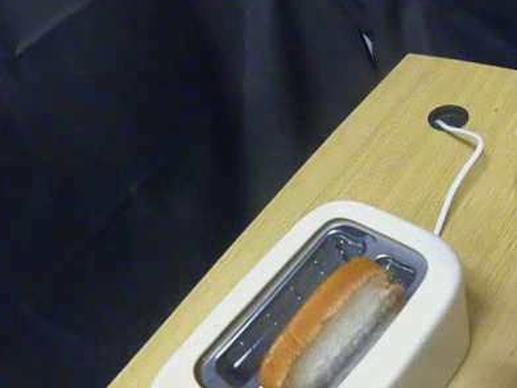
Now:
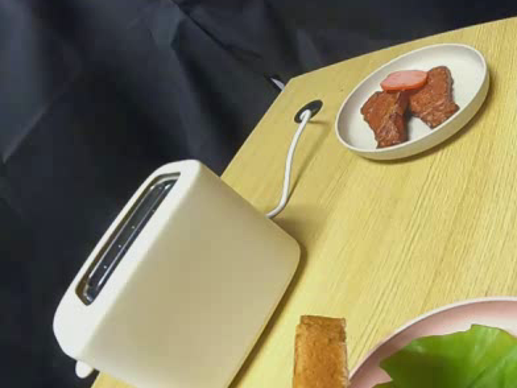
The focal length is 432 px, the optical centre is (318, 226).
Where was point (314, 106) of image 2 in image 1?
[454, 113]
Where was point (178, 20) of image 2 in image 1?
out of view
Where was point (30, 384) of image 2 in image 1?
out of view
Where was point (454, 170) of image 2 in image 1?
out of view
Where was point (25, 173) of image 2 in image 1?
[42, 78]
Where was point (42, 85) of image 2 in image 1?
out of view
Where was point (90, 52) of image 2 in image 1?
out of view
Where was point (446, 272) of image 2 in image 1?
out of view
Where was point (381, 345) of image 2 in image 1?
out of view
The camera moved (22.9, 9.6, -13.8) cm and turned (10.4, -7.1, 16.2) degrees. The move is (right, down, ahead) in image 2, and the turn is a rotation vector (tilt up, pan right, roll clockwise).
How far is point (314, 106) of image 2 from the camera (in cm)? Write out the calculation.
In image 1: (454, 113)
Lens distortion: too large to triangulate
Depth by eye ~ 71.2 cm
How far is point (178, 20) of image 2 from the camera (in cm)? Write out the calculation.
In image 1: out of view, so can't triangulate
Depth by eye ~ 100.1 cm
